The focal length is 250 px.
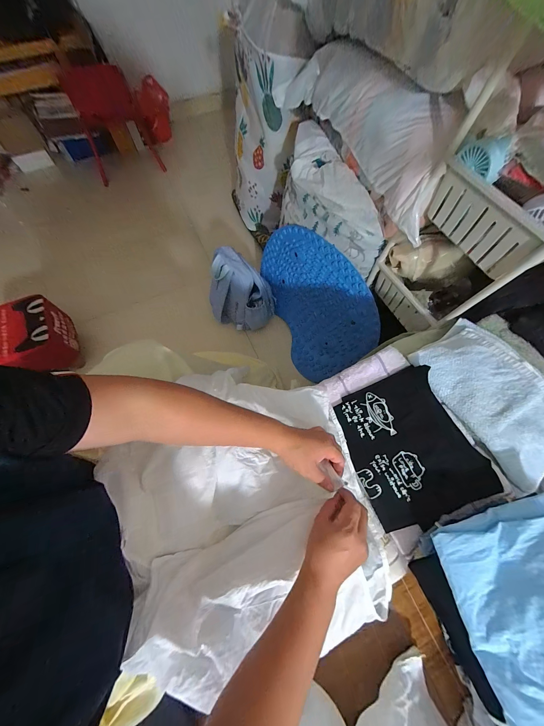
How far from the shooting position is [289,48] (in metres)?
0.791

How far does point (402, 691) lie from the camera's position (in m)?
0.354

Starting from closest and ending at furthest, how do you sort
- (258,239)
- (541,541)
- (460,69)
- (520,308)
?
1. (541,541)
2. (460,69)
3. (520,308)
4. (258,239)

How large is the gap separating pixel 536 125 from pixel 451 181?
0.121 m

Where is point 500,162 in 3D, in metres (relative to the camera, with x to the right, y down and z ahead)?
(0.390, -0.342, 0.427)

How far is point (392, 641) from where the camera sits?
0.431 metres

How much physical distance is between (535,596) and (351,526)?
26.6 cm

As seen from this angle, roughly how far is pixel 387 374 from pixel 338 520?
0.312m

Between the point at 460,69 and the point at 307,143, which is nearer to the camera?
the point at 460,69

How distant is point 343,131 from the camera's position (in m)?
0.669

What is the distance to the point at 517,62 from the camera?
0.464 meters

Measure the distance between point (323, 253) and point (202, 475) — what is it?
0.748 metres

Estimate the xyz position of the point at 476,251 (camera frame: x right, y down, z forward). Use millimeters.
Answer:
(415, -227, 508)

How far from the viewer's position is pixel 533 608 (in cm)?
32.8

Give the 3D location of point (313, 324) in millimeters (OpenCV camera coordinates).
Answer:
(172, -160, 1039)

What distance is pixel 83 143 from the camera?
1628 mm

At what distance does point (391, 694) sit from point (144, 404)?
521mm

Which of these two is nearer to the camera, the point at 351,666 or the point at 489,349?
the point at 351,666

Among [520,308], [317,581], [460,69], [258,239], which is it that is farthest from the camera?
[258,239]

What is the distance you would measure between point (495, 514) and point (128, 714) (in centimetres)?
62.7

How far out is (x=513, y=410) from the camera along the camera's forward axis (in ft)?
1.530

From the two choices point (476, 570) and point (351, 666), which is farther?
point (351, 666)

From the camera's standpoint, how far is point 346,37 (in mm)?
593
